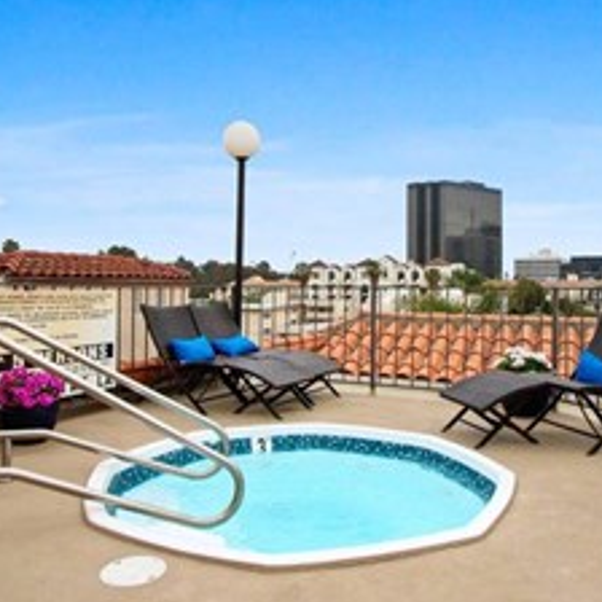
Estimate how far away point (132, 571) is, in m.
2.561
